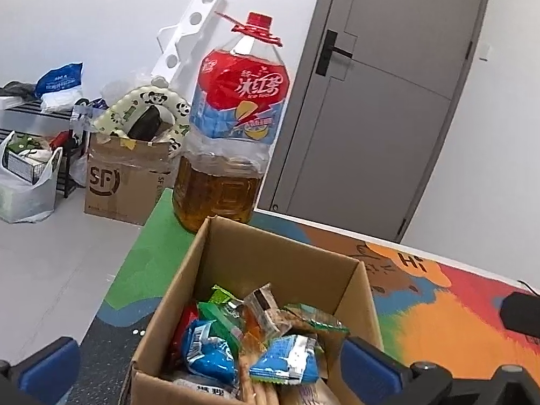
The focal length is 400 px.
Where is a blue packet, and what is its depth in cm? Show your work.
Position in the image: (207, 356)
Endpoints: (194, 320), (216, 380)
Size in pixels = √((216 - 194)² + (380 - 320)²) = 64 px
True size ≈ 4.7 cm
Distance from the camera = focal length × true size / size in pixels = 400 × 4.7 / 64 = 29.4 cm
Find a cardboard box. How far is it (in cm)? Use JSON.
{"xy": [127, 171], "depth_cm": 174.6}
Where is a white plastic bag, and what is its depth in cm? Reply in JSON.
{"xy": [16, 200], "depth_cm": 163.6}
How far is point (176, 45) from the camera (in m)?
1.61
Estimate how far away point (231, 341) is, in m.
0.30
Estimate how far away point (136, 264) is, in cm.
44.6
